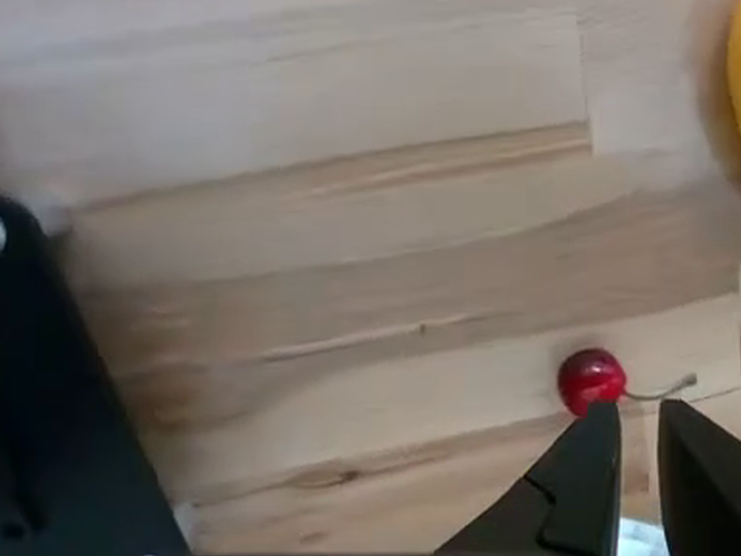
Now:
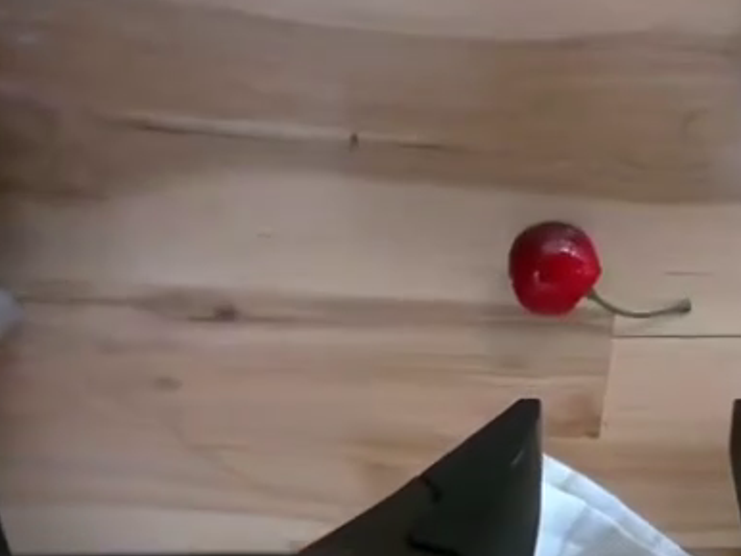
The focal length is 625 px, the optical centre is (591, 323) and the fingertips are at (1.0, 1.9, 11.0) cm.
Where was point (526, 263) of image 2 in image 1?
[571, 385]
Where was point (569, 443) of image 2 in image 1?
[628, 502]
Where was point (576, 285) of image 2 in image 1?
[610, 391]
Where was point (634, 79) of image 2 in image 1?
[618, 233]
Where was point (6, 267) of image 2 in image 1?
[186, 483]
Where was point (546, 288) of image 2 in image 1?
[591, 400]
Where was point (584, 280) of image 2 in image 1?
[616, 386]
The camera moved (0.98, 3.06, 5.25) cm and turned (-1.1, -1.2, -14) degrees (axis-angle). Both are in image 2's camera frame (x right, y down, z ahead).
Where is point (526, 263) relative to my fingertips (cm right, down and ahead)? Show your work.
Match in image 1: (571, 385)
Lens distortion: small
Without the rotation = (571, 385) rotated by (1.1, 1.2, 14) degrees = (571, 368)
Parallax in y = 368 - 263 = 105 px
Pixels from centre = 368 - 323 = 45 px
Depth = (focal length × move down - pixels from centre × move ahead) / parallax = (625 × 3.06 - 45 × 5.25) / 105 = (1912.5 - 236.25) / 105 = 1676.25 / 105 = 16.0 cm
Right of the camera = (x - centre x) × depth / focal length = (526 - 591) × 16.0 / 625 = -1.7 cm
Down from the camera = (y - centre y) × depth / focal length = (263 - 323) × 16.0 / 625 = -1.5 cm
Offset = (right, down, depth) - fingertips = (-1.7, -1.5, 16.0) - (1.0, 1.9, 11.0) = (-2.7, -3.4, 5.0) cm
Between the fingers? no
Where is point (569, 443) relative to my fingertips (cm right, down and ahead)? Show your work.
Match in image 1: (628, 502)
Lens distortion: small
Without the rotation = (628, 502) rotated by (1.1, 1.2, 14) degrees = (598, 495)
Parallax in y = 495 - 443 = 52 px
Pixels from centre = 495 - 323 = 172 px
Depth = (focal length × move down - pixels from centre × move ahead) / parallax = (625 × 3.06 - 172 × 5.25) / 52 = (1912.5 - 903) / 52 = 1009.5 / 52 = 19.4 cm
Right of the camera = (x - centre x) × depth / focal length = (569 - 591) × 19.4 / 625 = -0.7 cm
Down from the camera = (y - centre y) × depth / focal length = (443 - 323) × 19.4 / 625 = 3.7 cm
Offset = (right, down, depth) - fingertips = (-0.7, 3.7, 19.4) - (1.0, 1.9, 11.0) = (-1.7, 1.8, 8.4) cm
Between the fingers? no
